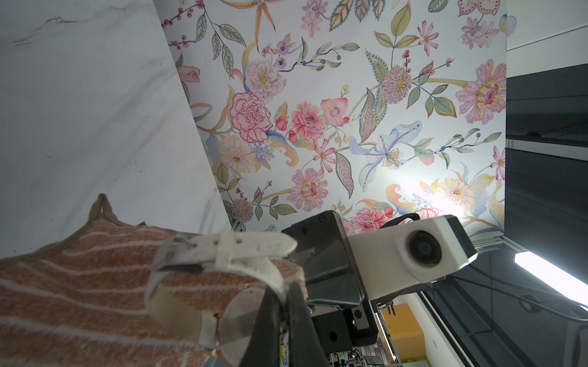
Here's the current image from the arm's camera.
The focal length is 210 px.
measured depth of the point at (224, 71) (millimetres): 638
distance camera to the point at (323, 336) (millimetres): 162
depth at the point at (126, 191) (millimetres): 340
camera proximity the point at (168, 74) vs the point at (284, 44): point at (168, 74)
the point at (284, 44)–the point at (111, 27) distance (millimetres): 409
